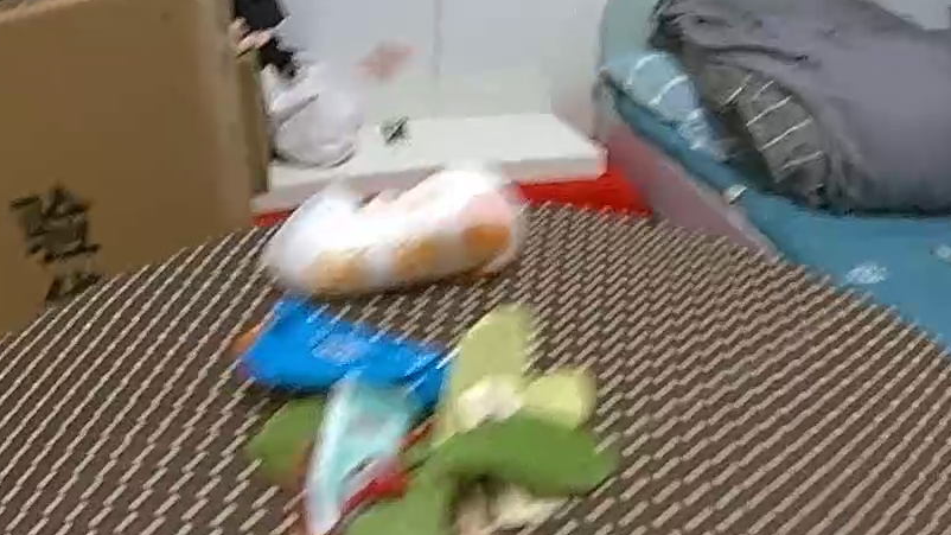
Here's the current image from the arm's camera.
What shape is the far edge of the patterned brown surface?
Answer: The far edge is curved, like part of a circle.
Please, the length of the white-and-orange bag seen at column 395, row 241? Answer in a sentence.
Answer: My estimate is 13.4 cm.
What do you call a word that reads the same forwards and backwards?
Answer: It is called a palindrome.
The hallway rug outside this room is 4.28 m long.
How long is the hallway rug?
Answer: The hallway rug is 4.28 m long.
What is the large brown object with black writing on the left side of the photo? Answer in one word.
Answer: Box
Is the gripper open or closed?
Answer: The gripper can't be seen in this photo, so there's no way to tell.
